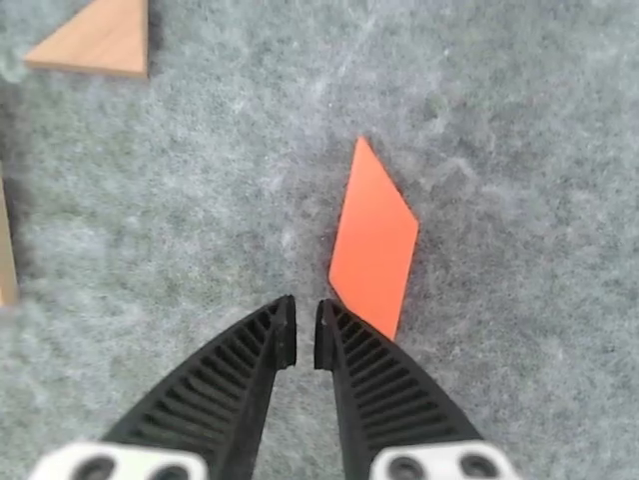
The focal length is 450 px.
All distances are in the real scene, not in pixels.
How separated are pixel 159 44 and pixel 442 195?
0.108 meters

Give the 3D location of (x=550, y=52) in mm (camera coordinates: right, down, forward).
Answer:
(78, -66, 160)

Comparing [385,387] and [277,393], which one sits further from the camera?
[277,393]

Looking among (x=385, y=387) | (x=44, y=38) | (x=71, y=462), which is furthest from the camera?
(x=44, y=38)

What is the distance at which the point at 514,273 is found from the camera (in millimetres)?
161

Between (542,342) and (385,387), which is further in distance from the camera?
(542,342)

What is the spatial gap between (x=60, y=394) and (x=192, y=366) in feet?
0.263

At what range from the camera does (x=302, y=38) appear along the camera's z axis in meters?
0.153

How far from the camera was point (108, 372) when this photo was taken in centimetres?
14.9

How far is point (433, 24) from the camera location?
6.15 inches

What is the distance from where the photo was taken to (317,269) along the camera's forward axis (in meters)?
0.155

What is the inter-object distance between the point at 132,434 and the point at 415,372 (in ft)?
0.188

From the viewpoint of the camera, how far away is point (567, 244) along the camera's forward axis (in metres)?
0.163

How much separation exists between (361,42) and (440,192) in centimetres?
5.8

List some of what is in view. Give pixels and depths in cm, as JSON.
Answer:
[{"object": "orange parallelogram", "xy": [374, 240], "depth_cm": 14.7}, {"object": "wooden triangle", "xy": [100, 40], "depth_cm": 13.8}]

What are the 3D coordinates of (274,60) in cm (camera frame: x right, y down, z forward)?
(-1.9, -6.1, 15.2)

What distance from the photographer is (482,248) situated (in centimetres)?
16.0

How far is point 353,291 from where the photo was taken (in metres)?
0.147
